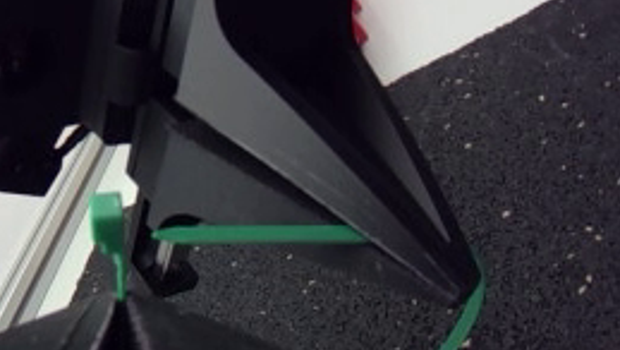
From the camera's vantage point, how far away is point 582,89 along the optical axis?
0.31 meters

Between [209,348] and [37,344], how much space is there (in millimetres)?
23

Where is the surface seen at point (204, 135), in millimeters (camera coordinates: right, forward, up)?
(-25, 127, 9)

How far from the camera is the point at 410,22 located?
51.5cm

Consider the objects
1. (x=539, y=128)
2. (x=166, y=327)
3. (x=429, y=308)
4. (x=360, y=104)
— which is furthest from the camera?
(x=539, y=128)

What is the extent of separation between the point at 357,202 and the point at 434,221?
18 mm

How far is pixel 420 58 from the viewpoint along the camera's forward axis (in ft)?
1.52

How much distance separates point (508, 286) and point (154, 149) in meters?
0.20

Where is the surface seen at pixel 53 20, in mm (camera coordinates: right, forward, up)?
(-63, 122, 40)

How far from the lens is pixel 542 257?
26.0cm

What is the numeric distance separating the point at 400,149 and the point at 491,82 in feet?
0.92

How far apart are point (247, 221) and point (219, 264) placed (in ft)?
0.95

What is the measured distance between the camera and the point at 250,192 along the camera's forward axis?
0.393 feet

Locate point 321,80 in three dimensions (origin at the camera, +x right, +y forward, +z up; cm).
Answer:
(0.4, 14.0, 2.4)

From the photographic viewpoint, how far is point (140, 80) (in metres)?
0.13

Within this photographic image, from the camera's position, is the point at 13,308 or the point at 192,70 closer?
the point at 192,70

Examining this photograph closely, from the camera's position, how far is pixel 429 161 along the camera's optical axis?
1.169ft

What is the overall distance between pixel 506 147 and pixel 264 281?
18.1 cm

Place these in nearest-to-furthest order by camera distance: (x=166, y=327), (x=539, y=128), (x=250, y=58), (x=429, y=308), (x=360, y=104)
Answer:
(x=166, y=327)
(x=250, y=58)
(x=360, y=104)
(x=429, y=308)
(x=539, y=128)

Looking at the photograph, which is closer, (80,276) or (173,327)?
(173,327)

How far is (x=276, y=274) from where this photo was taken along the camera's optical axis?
0.36 m

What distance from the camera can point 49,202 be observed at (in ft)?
2.08
